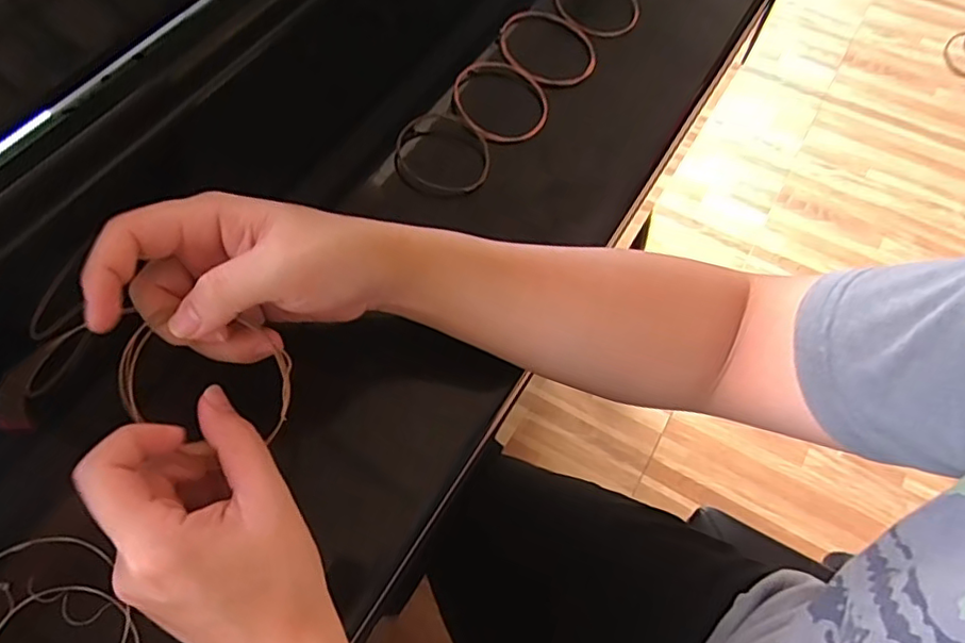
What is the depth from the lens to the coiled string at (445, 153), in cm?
42.1
